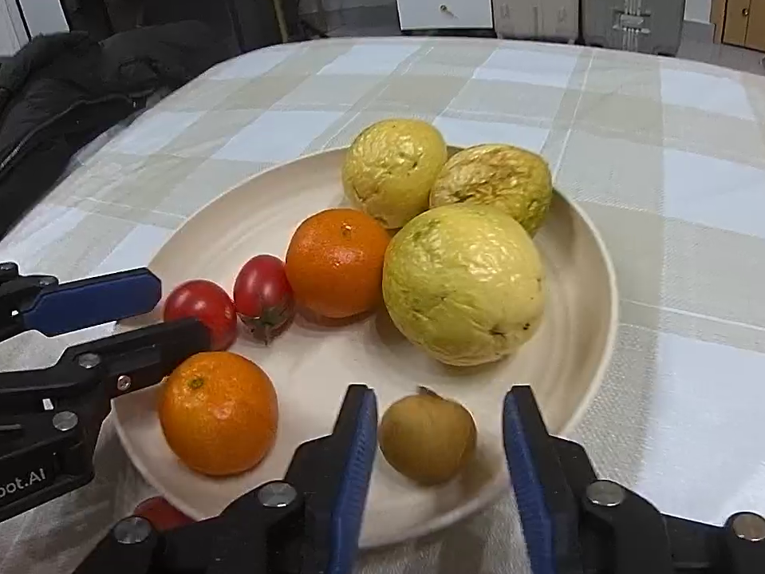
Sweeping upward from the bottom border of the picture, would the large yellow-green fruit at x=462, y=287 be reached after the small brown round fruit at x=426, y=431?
yes
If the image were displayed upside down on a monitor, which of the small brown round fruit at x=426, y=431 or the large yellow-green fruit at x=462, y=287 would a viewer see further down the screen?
the large yellow-green fruit
